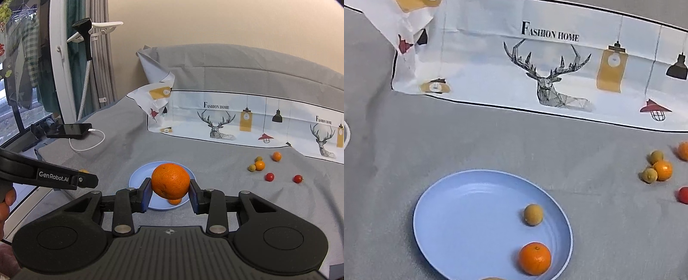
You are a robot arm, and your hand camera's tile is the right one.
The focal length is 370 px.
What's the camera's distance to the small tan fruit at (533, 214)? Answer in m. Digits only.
0.455
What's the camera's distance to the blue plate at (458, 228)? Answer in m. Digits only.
0.429
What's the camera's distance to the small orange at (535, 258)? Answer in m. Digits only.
0.393
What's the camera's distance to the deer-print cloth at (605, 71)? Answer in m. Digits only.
0.800
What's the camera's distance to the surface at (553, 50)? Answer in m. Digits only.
0.775
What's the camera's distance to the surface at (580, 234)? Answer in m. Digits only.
0.472
